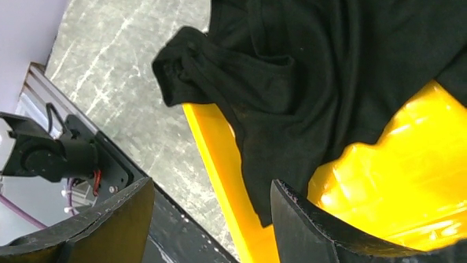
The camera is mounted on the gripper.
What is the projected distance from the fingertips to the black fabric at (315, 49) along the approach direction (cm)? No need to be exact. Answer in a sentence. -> The forward offset of the black fabric at (315, 49) from the gripper's fingertips along the approach axis is 16 centimeters.
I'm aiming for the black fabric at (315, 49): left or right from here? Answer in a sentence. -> With the gripper as reference, the black fabric at (315, 49) sits to the right.
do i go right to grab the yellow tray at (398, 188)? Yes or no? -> Yes.
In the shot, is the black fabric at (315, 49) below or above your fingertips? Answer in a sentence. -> In the shot, the black fabric at (315, 49) is above the fingertips.
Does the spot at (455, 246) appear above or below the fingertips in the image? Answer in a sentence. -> The spot at (455, 246) appears below the fingertips in the image.
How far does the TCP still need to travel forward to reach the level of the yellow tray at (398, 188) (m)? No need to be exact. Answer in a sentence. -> In the pointing direction, the distance still to close between the jaws and the yellow tray at (398, 188) is 0.07 meters.
